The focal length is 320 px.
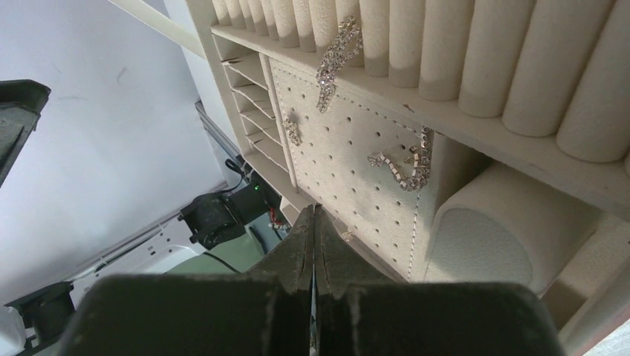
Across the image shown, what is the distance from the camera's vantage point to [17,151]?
0.21 metres

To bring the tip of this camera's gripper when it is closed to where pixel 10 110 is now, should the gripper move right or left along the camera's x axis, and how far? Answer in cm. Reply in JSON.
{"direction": "left", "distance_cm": 18.3}

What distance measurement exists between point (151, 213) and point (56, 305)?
1.351ft

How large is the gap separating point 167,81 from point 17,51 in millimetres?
237

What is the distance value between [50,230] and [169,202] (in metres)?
0.26

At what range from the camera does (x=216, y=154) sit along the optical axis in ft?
2.83

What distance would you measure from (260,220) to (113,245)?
399 millimetres

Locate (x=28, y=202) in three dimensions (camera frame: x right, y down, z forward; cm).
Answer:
(-59.2, 5.1, 64.9)

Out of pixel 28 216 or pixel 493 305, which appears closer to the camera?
pixel 493 305

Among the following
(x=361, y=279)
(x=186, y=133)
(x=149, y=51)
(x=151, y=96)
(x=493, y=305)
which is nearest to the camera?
(x=493, y=305)

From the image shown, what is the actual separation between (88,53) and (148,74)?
10.7 centimetres

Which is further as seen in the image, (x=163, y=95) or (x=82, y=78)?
(x=163, y=95)

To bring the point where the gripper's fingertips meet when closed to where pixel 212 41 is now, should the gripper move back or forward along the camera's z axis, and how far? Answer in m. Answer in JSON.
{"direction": "forward", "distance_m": 0.046}

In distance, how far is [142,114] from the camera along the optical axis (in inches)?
27.22

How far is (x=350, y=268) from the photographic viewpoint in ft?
0.26

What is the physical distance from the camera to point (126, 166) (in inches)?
29.06

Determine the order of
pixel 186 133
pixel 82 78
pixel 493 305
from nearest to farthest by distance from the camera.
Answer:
1. pixel 493 305
2. pixel 82 78
3. pixel 186 133

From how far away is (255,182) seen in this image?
1.957 ft

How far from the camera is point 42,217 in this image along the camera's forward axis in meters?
0.68

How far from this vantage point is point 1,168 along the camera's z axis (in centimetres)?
21.2

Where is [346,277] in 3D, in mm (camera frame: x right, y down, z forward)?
(7, 23, 73)

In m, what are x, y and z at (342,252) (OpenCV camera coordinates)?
(0.007, 0.021, 0.091)

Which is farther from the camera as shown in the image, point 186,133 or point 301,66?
point 186,133

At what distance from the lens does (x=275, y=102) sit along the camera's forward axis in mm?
170

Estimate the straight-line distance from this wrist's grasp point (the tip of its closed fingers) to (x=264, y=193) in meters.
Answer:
0.45

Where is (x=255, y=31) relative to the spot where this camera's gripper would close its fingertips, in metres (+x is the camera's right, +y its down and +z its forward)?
(-0.031, -0.093, 0.017)

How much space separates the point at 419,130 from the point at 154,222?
37.15 inches
